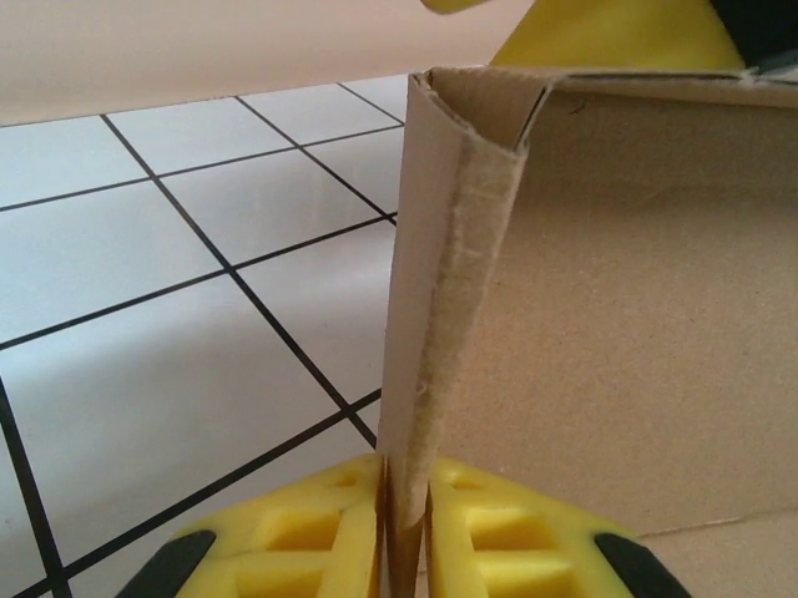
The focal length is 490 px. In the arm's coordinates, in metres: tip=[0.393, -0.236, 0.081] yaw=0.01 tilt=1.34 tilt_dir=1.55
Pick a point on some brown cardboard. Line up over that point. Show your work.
Brown cardboard: pixel (596, 354)
Going straight down, the gripper lands at: (404, 481)
Error right in the picture ≈ 0.056 m
Error up in the picture ≈ 0.048 m
Picture right, in the arm's axes = (cos(yaw), sin(yaw)) = (cos(0.01), sin(0.01)) = (1.000, 0.010)
Picture up, in the arm's axes = (-sin(yaw), cos(yaw)) = (-0.010, 1.000)
Move = error right × picture right + error up × picture up = 0.056 × (1.000, 0.010) + 0.048 × (-0.010, 1.000) = (0.056, 0.049) m
Target = tip + move = (0.393, -0.236) + (0.056, 0.049) = (0.449, -0.187) m
Distance to move = √(0.056² + 0.049²) = 0.074 m
Lined up before the move (within 0.02 m)? 0.074 ≥ 0.02, so no
